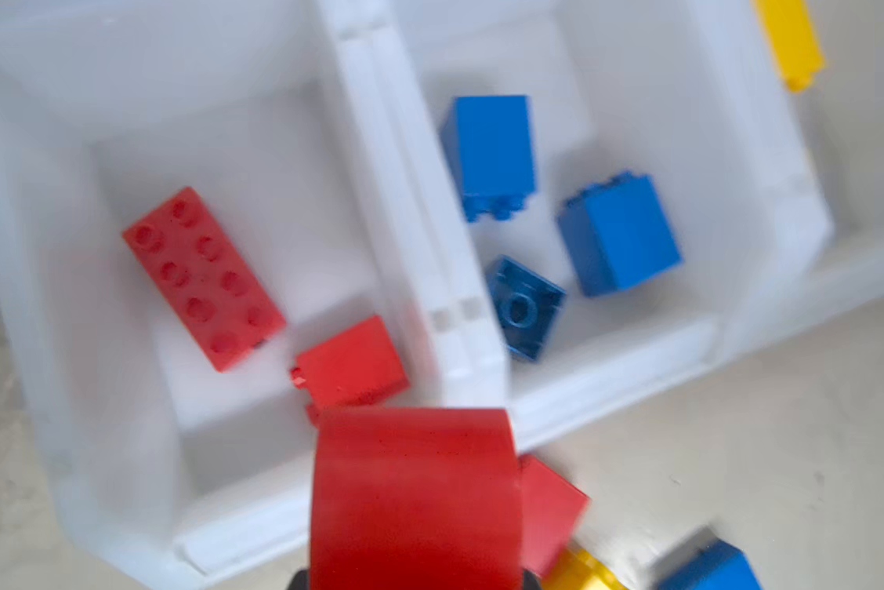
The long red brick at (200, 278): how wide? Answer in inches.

1.2 inches.

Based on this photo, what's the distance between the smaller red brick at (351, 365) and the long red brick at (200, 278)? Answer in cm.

6.6 centimetres.

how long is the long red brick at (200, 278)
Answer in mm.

64 millimetres.

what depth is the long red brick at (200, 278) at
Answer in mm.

205 millimetres.

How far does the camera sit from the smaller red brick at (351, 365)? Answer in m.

0.213 metres.

